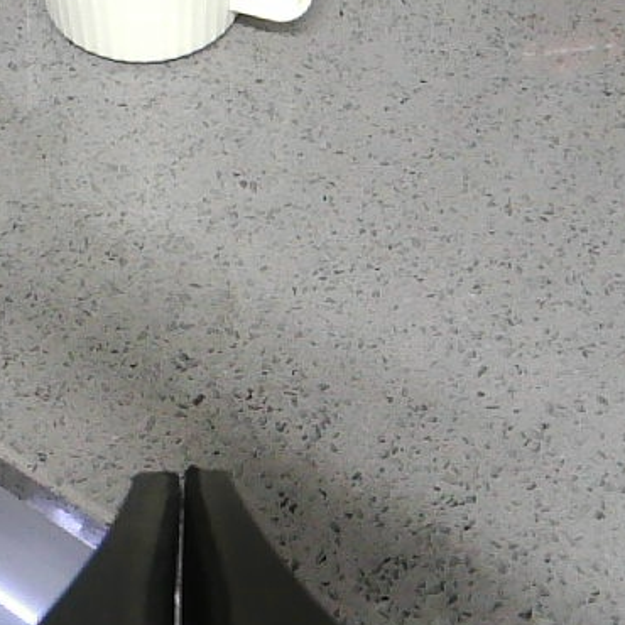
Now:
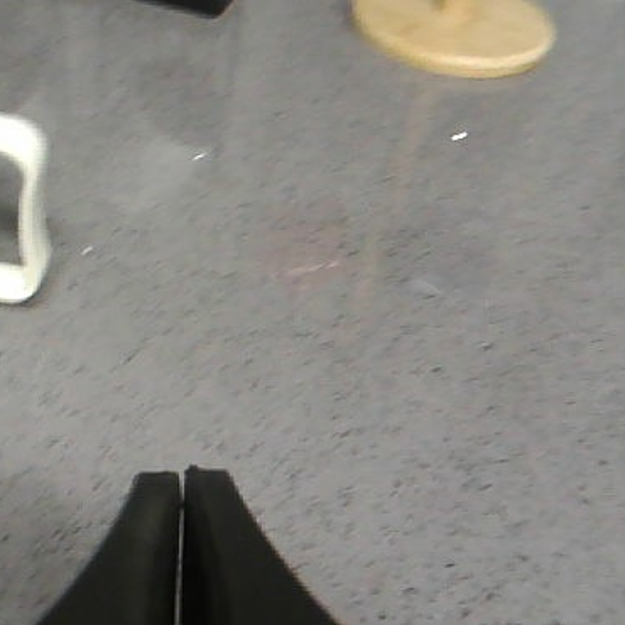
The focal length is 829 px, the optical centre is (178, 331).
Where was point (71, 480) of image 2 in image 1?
[331, 224]
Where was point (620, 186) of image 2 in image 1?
out of view
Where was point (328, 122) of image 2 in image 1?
out of view
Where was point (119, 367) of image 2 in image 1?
[389, 110]
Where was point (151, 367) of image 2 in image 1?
[426, 113]
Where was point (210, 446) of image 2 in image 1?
[490, 207]
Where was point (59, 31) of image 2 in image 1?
out of view
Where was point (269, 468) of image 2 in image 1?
[559, 239]
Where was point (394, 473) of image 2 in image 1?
out of view
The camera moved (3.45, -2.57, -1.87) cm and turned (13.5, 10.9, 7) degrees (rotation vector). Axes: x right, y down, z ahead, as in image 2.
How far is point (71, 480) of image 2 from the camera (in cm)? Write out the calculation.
Same point in image 1: (331, 224)
Lens distortion: small
With the camera's turn undone = (331, 224) rotated by (-13.5, -10.9, -7) degrees = (169, 413)
Shift in x = 169 - 71 = 98 px
Pixels from centre = 169 - 178 = -9 px
Depth = (focal length * move right - pixels from centre * move ahead) / shift = (829 * 3.45 - (-9) * (-1.87)) / 98 = (2860.05 - 16.83) / 98 = 2843.22 / 98 = 29.0 cm
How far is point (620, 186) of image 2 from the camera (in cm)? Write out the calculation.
Same point in image 1: out of view, so can't triangulate
Estimated depth: about 45.6 cm
